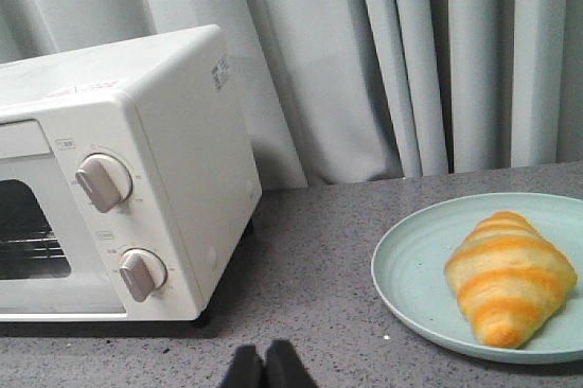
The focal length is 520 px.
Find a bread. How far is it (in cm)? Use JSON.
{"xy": [510, 279], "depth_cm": 34.3}
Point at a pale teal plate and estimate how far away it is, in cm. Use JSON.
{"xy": [411, 254], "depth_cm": 45.0}
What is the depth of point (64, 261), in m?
0.41
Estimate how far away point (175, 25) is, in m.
0.56
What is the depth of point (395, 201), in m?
0.55
